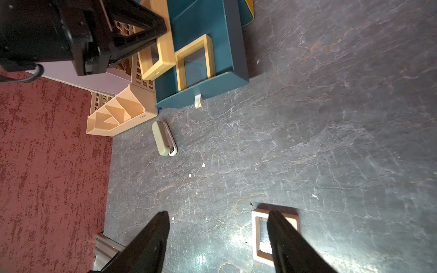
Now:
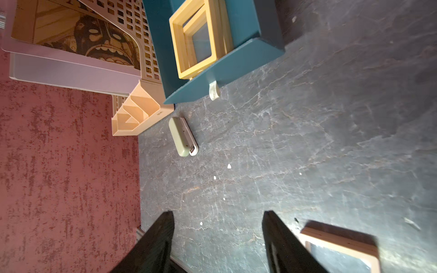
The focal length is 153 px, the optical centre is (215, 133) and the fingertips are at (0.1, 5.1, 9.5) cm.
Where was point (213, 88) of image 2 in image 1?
[198, 99]
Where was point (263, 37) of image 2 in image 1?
[235, 72]
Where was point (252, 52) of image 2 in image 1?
[228, 79]
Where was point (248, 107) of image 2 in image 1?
[222, 119]
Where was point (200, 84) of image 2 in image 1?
[188, 95]
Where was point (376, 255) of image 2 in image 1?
[296, 218]
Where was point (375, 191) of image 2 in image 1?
[298, 178]
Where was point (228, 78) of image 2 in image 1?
[210, 94]
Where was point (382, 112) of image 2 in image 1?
[303, 128]
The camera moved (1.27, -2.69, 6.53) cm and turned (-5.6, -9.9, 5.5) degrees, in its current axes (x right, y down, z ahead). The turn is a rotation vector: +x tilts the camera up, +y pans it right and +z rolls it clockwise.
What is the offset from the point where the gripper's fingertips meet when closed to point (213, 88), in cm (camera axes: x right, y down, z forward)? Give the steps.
Same point in image 1: (198, 99)
Lens distortion: small
Without the rotation = (198, 99) rotated by (5.6, 9.9, -5.5) degrees = (220, 84)
Parallax in x = 220 - 213 = 7 px, too small to triangulate
Estimated depth ≈ 21.1 cm
Right of the camera ≈ -0.2 cm
Down from the camera ≈ -5.8 cm
From the fingertips = (right, down, depth) - fingertips = (-0.2, -5.8, 21.1) - (0.1, 5.1, 9.5) = (-0.3, -10.9, 11.6) cm
Between the fingers? no
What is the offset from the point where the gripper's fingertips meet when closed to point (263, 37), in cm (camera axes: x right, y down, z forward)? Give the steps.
Same point in image 1: (235, 72)
Lens distortion: small
Without the rotation = (235, 72) rotated by (5.6, 9.9, -5.5) degrees = (257, 48)
Parallax in y = 48 - 37 = 11 px
Pixels from centre = 48 - 133 = -85 px
Depth = (focal length * move down - pixels from centre * move ahead) / parallax = (153 * (-2.69) - (-85) * 6.53) / 11 = (-411.57 - (-555.05)) / 11 = 143.48 / 11 = 13.0 cm
Right of the camera ≈ 4.2 cm
Down from the camera ≈ -7.6 cm
From the fingertips = (right, down, depth) - fingertips = (4.2, -7.6, 13.0) - (0.1, 5.1, 9.5) = (4.1, -12.7, 3.5) cm
Between the fingers? no
